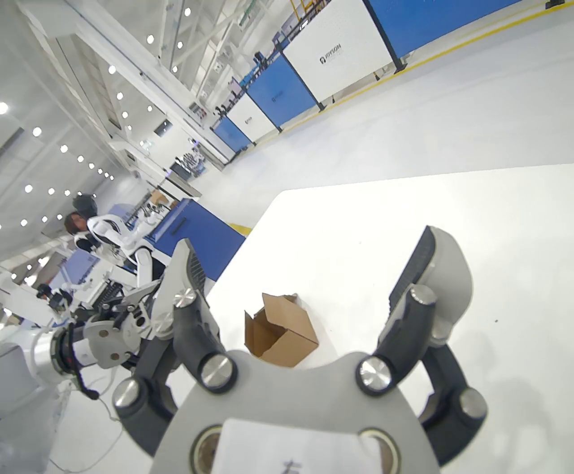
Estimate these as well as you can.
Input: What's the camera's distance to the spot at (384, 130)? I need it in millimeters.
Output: 2005 mm
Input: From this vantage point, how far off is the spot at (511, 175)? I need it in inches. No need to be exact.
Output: 13 in
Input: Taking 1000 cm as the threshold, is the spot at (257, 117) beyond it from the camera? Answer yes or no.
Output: No
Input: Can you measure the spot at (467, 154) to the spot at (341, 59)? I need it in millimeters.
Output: 2506 mm
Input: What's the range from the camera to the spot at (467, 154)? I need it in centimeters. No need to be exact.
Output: 123 cm
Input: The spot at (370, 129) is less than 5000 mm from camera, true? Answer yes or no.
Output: Yes
